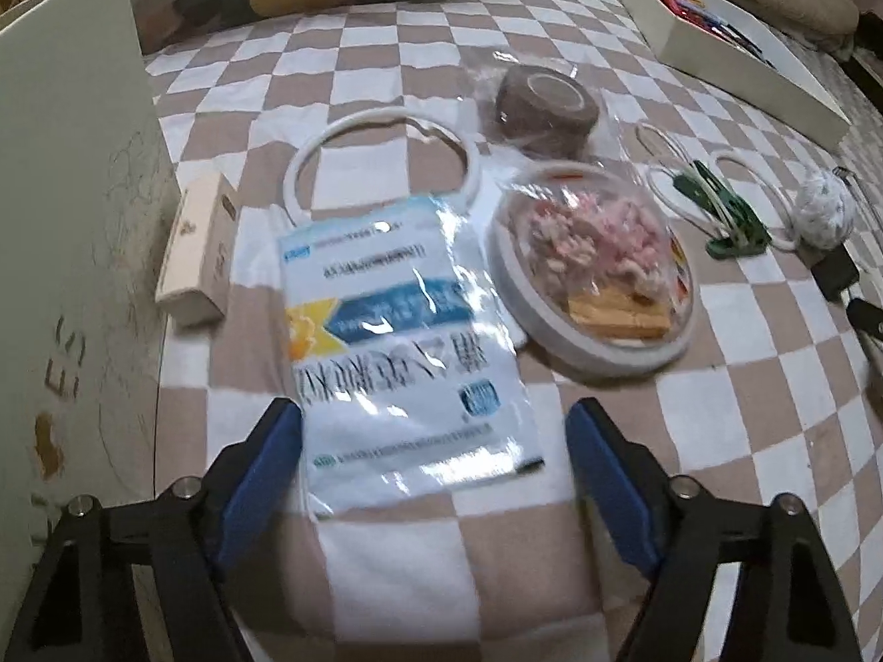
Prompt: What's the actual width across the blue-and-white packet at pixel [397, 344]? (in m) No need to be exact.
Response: 0.07

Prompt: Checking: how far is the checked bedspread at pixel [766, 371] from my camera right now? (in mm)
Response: 130

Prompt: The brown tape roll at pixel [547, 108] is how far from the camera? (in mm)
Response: 163

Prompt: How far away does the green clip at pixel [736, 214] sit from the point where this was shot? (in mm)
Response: 160

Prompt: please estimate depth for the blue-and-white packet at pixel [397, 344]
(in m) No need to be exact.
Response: 0.12

